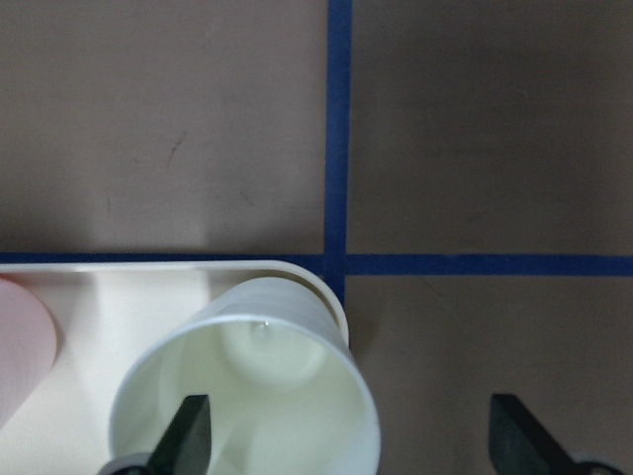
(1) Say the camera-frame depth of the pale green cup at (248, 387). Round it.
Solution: about 21 centimetres
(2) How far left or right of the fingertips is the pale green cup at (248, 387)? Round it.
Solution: 5 centimetres left
